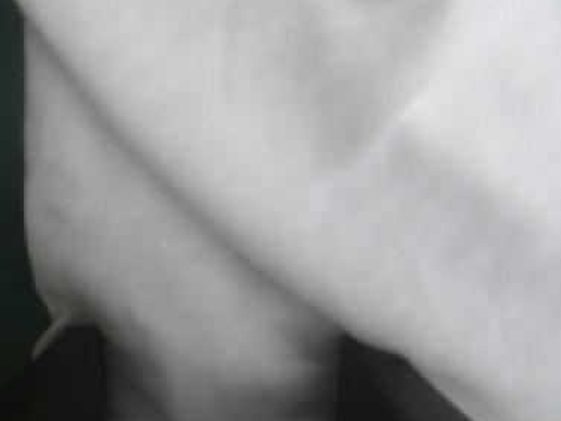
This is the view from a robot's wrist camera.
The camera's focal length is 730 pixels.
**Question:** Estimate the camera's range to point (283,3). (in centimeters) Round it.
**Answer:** about 9 cm

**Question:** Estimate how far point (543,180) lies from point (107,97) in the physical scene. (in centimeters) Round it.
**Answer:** about 6 cm

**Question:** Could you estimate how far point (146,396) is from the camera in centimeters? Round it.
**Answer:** about 12 cm

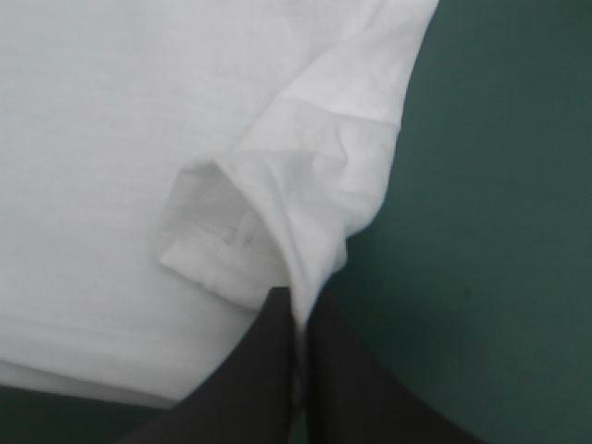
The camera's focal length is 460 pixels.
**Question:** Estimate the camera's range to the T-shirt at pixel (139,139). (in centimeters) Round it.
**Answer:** about 19 cm

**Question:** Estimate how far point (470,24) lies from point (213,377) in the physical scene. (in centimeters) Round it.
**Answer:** about 18 cm

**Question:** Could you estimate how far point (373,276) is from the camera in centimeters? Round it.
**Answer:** about 18 cm

